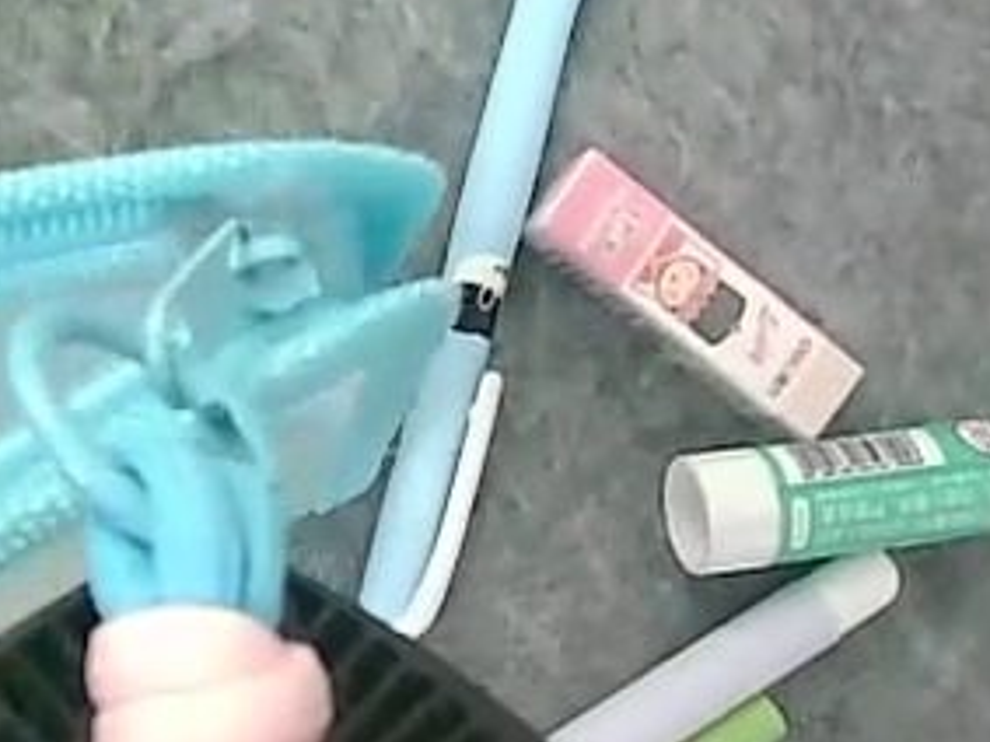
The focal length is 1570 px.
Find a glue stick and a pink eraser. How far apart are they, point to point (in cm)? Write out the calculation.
Glue stick: pixel (746, 509), depth ~ 25.2 cm
Pink eraser: pixel (606, 229), depth ~ 25.4 cm
Gap across the image ~ 5.0 cm
Depth gap = 25.4 - 25.2 = 0.2 cm
Distance = sqrt(gap across the image**2 + depth gap**2) = sqrt(5.0**2 + 0.2**2) = 5.0 cm
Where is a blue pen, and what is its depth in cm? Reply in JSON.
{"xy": [453, 421], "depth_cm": 25.6}
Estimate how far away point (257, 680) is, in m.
0.11
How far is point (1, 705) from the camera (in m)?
0.11
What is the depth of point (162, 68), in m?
0.26
